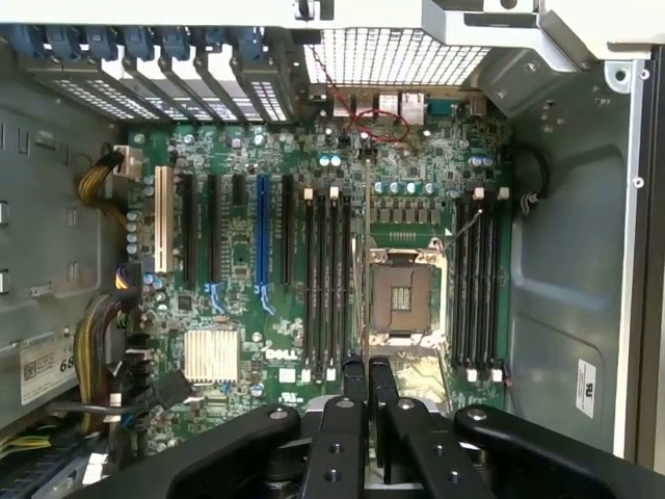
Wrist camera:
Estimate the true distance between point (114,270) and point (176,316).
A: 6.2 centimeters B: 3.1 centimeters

A: 6.2 centimeters

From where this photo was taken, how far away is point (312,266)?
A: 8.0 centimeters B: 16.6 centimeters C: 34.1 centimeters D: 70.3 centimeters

C: 34.1 centimeters

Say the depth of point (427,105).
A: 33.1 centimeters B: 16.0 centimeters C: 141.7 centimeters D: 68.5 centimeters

A: 33.1 centimeters

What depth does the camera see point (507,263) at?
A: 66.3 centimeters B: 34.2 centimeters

B: 34.2 centimeters

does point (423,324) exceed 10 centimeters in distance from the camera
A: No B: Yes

B: Yes

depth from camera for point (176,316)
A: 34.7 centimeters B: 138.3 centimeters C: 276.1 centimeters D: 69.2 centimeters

A: 34.7 centimeters

